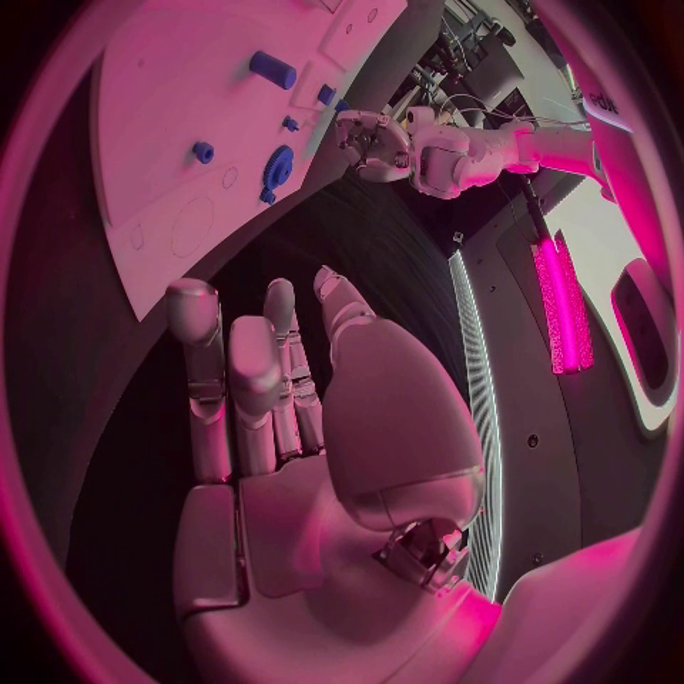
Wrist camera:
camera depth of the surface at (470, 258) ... 6.9 feet
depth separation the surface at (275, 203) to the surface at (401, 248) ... 4.2 feet
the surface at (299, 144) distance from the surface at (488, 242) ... 9.1 feet
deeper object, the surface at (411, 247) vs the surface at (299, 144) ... the surface at (411, 247)
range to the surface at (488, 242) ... 6.4 feet
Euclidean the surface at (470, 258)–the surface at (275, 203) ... 8.9 feet
